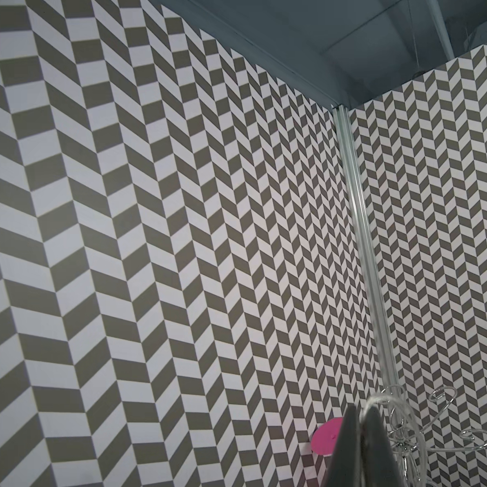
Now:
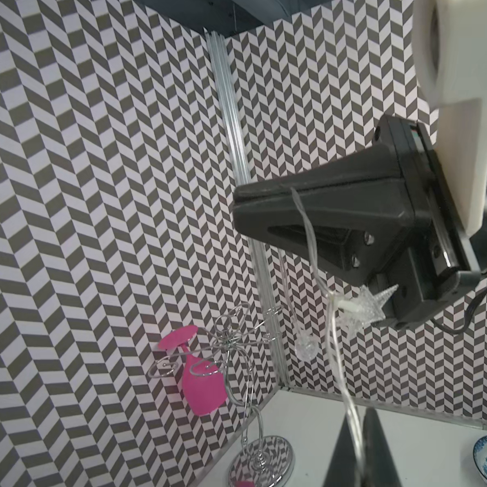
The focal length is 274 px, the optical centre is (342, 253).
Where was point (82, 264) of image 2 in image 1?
[245, 346]
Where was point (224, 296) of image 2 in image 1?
[355, 376]
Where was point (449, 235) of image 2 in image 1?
moved
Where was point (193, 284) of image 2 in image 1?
[331, 363]
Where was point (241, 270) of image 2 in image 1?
[366, 342]
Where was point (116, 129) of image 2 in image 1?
[273, 191]
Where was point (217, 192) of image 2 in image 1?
[344, 252]
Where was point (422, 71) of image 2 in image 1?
moved
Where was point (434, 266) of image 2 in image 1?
moved
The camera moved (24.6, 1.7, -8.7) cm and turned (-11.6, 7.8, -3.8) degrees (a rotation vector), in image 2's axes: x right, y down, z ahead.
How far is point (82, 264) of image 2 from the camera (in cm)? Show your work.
Match in image 1: (245, 346)
Lens distortion: small, but non-square pixels can throw off triangulation
Depth ≈ 45.7 cm
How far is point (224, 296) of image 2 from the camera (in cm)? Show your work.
Match in image 1: (355, 376)
Lens distortion: small, but non-square pixels can throw off triangulation
Depth ≈ 73.0 cm
